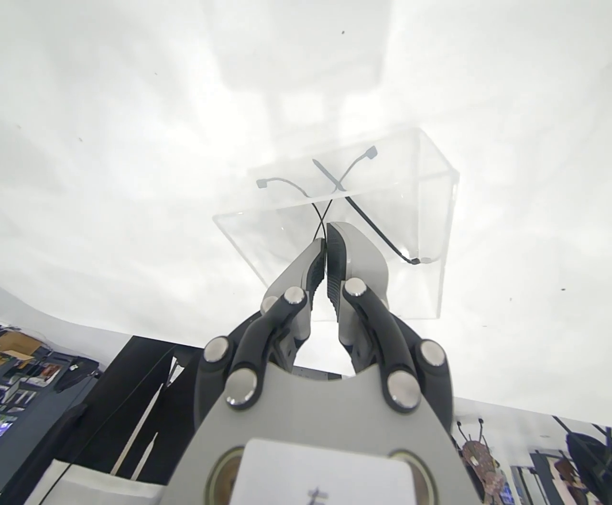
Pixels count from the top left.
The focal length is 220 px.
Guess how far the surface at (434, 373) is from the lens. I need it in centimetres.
6.2 cm
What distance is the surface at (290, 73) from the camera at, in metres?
0.087 m
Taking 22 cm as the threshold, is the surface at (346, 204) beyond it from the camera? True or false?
false
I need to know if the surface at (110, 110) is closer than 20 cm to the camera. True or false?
true
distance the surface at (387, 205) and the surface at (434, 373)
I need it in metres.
0.085 m
